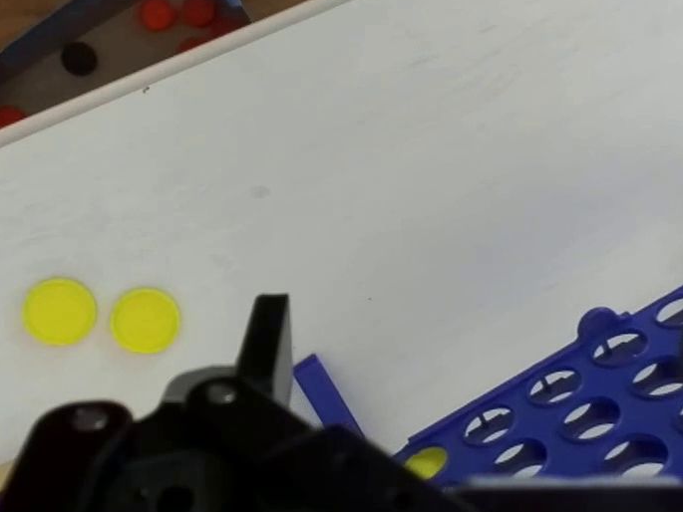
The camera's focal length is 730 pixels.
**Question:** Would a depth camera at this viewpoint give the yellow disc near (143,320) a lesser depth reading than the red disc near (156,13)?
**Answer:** Yes.

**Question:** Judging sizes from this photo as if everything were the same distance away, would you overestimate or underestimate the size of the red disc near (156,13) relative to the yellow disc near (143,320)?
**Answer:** Underestimate.

